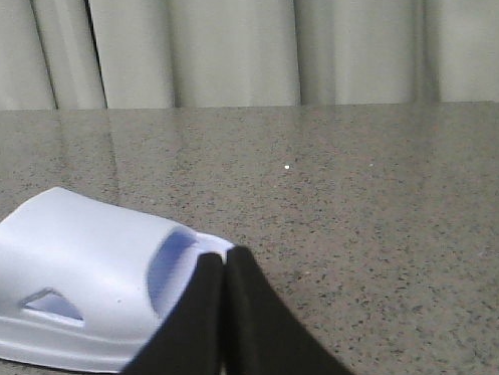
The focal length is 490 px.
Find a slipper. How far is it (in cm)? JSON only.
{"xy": [64, 286], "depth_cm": 22.8}
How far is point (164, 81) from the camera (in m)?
0.660
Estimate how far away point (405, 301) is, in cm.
26.3
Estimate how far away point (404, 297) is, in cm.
26.6
